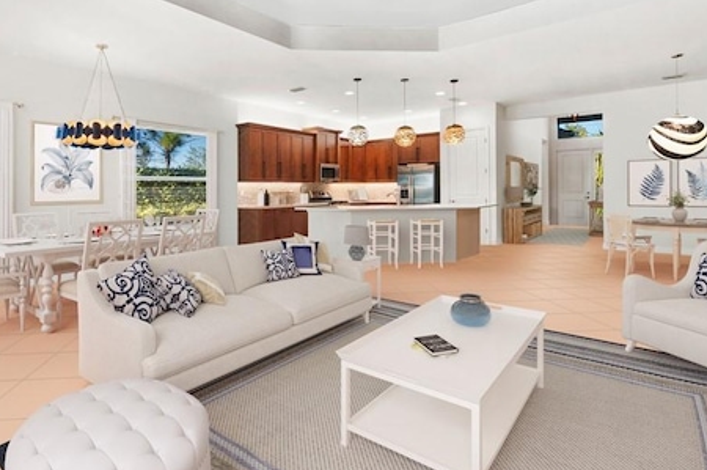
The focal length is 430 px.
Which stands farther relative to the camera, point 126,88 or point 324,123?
point 324,123

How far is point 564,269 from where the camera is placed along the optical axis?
679cm

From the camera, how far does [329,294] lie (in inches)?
135

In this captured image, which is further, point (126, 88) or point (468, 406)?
point (126, 88)

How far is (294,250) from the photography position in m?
3.87

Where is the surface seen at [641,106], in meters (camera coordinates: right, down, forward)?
(5.08, -2.36, 8.16)

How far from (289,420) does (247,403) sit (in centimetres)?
31

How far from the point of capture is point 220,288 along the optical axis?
3032mm

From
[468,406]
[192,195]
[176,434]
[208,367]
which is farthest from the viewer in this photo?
[192,195]

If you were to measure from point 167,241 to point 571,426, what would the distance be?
3.78m

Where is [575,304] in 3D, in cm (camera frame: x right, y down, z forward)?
(227, 69, 487)

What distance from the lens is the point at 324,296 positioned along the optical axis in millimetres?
3368

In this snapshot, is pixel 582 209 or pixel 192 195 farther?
pixel 582 209

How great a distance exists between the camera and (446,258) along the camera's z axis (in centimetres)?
727

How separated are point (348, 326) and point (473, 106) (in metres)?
6.59

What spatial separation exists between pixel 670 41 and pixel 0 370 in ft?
24.1

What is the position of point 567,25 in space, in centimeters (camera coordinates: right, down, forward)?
(219, -219, 456)

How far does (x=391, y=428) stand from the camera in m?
2.08

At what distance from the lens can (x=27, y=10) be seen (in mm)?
3445

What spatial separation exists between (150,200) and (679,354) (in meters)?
6.46

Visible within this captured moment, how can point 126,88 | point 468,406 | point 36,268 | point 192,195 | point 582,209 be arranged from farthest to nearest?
point 582,209, point 192,195, point 126,88, point 36,268, point 468,406

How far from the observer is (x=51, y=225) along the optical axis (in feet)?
15.6

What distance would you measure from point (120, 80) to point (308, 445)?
5.81 m
